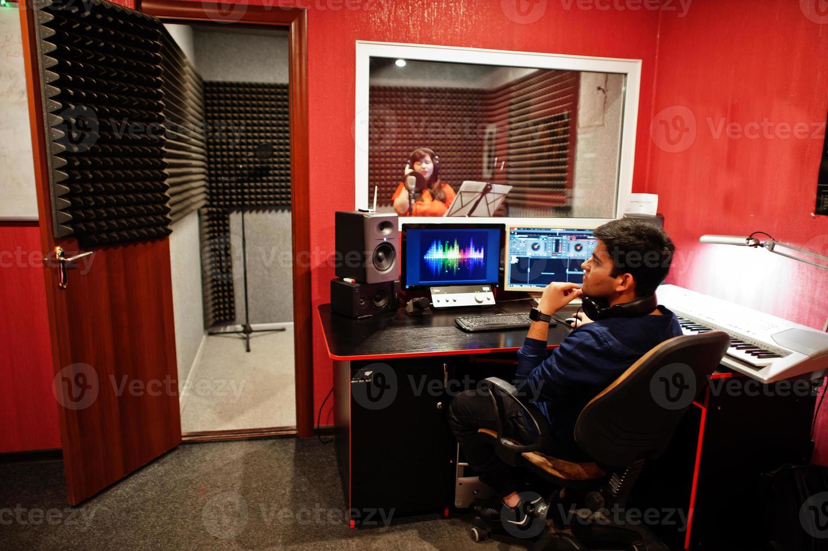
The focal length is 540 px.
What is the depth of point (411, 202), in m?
2.990
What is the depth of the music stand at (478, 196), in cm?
295.7
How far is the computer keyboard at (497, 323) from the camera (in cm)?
238.9
